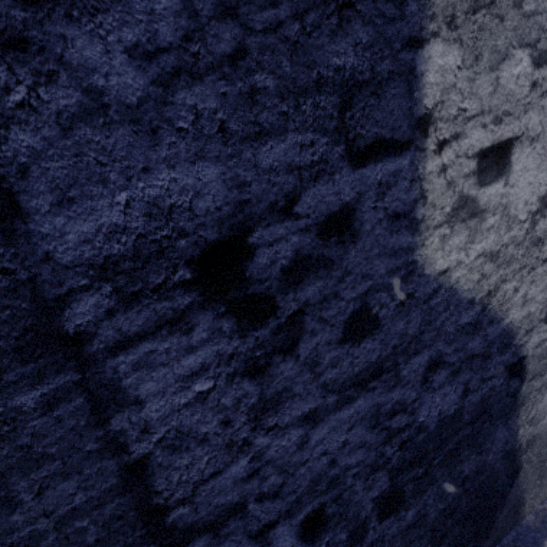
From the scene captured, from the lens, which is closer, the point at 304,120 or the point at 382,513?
the point at 304,120

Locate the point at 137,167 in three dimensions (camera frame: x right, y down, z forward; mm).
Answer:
(-375, -282, 1279)

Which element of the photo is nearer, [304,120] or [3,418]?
[3,418]

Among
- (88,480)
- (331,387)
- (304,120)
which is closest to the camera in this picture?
(88,480)

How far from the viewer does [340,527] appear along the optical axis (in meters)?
2.00

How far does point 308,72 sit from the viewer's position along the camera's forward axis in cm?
154

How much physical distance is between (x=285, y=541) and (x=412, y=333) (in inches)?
41.1

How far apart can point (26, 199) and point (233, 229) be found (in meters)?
0.59

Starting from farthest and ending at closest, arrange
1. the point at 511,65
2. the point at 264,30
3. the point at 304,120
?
the point at 511,65
the point at 304,120
the point at 264,30

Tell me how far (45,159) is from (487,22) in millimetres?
1750

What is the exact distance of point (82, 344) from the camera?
126 centimetres

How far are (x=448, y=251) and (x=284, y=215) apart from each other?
891mm

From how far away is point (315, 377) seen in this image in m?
1.77

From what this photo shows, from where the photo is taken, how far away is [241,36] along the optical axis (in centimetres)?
139

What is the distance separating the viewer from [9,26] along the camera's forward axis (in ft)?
3.54

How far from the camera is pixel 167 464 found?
146 centimetres

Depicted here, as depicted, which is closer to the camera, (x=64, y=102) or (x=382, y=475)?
(x=64, y=102)

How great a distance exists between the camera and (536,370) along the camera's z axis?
8.89 ft

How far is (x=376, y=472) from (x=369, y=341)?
26.3 inches

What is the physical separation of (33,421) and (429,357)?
1667 millimetres

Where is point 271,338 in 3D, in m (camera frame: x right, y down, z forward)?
(-0.01, 0.24, 1.62)

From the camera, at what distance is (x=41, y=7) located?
1.11 metres

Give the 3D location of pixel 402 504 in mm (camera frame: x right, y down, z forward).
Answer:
(641, 1164, 2228)
